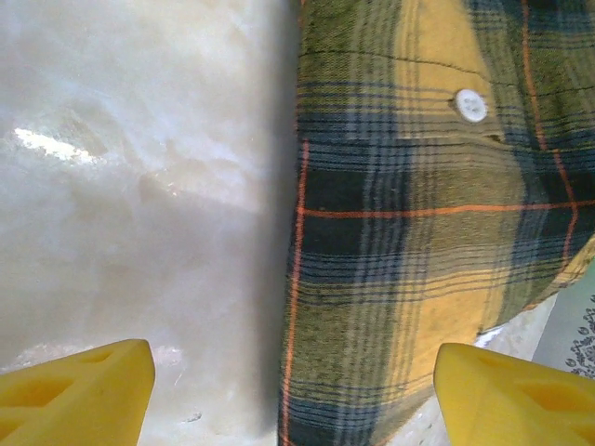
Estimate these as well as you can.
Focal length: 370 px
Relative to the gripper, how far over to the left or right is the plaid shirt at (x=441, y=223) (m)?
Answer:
Taken left-right from the claw, the plaid shirt at (x=441, y=223) is located 0.052 meters to the right.
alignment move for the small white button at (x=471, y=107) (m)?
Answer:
To face the small white button at (x=471, y=107) head-on, the hand should translate 0.061 meters to the right and 0.054 meters up.
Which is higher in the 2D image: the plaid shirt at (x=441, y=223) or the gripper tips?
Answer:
In the 2D image, the plaid shirt at (x=441, y=223) appears higher than the gripper tips.
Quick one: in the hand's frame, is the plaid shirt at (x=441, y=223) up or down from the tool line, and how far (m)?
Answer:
To bring the jaws onto the plaid shirt at (x=441, y=223) vertically in the wrist view, the gripper should travel 0.016 meters up.
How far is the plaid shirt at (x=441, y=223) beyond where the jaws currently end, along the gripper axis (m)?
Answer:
In the pointing direction, the distance still to close between the jaws and the plaid shirt at (x=441, y=223) is 0.048 meters.
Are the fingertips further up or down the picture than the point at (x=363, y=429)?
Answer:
In the picture, the fingertips appear further up.
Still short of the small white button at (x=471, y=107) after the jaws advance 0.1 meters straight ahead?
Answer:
no
